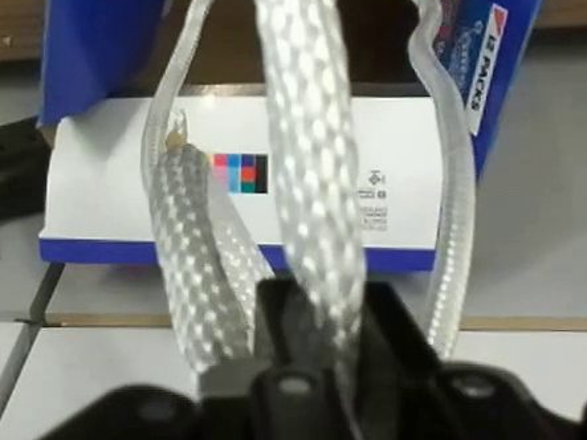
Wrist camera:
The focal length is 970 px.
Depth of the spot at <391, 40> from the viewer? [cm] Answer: 55.8
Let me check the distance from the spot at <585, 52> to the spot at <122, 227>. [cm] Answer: 34.1
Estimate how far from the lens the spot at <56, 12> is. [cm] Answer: 33.0
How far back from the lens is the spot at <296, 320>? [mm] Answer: 154
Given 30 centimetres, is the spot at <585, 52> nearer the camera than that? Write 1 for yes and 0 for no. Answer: 0
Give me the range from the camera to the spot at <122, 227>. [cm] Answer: 38.6
